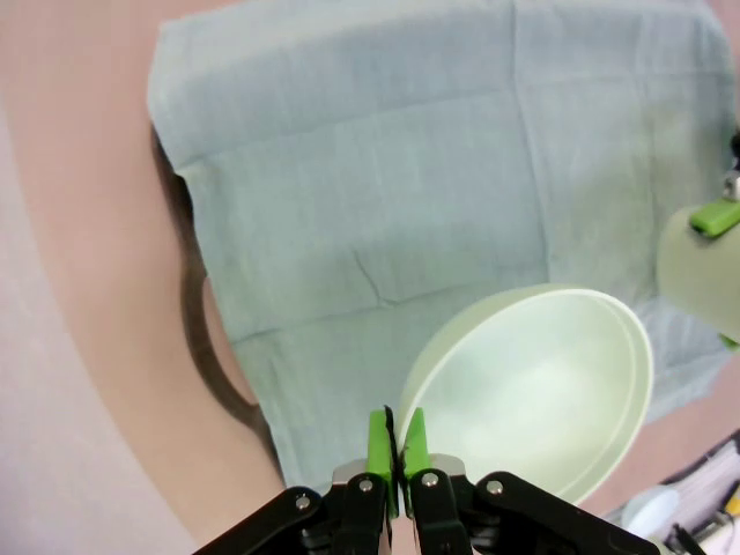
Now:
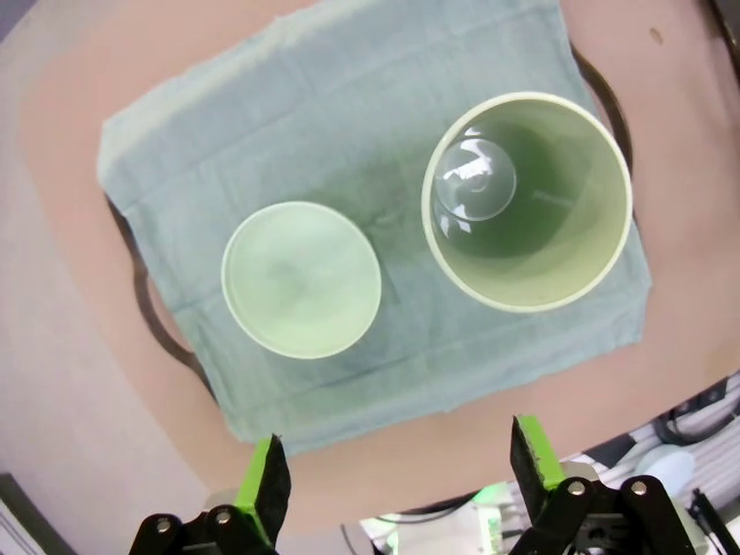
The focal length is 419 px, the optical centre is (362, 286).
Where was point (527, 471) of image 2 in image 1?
on the gripper
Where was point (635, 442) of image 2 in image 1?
hidden
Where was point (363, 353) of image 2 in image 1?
hidden
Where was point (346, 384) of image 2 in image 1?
hidden
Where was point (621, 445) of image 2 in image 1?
hidden
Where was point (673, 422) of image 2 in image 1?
hidden
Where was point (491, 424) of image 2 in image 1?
hidden
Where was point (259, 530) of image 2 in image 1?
on the gripper
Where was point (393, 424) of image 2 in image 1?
hidden
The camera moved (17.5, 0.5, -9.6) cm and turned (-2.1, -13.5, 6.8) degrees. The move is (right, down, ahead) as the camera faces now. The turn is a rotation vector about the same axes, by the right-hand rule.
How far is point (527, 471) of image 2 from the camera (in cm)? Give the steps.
Same point in image 1: it moves with the camera, so can't triangulate
Depth ≈ 10.4 cm
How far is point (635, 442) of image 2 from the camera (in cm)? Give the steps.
Same point in image 1: hidden, so can't triangulate
Depth ≈ 53.8 cm
